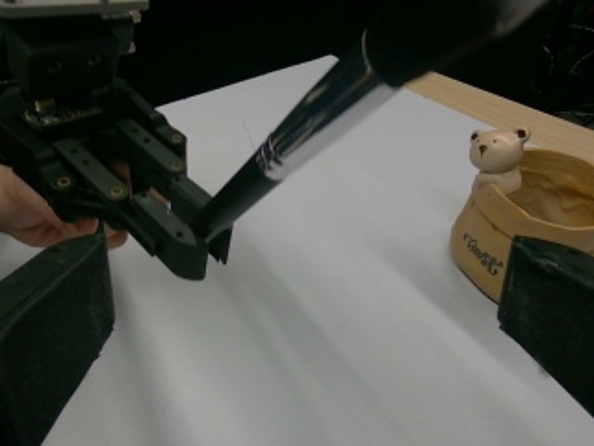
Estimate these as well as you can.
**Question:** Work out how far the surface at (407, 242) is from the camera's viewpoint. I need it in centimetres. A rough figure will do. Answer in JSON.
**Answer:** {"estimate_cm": 32}

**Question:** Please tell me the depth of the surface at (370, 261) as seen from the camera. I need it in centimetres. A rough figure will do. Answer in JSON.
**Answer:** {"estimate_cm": 31}

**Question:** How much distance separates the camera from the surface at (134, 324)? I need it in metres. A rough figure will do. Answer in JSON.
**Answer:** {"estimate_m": 0.27}

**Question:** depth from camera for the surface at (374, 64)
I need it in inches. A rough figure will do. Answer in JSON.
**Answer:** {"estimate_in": 3}

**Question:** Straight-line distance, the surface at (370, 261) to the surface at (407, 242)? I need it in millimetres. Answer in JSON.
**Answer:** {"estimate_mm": 35}

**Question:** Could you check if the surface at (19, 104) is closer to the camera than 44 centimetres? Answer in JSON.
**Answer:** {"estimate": true}

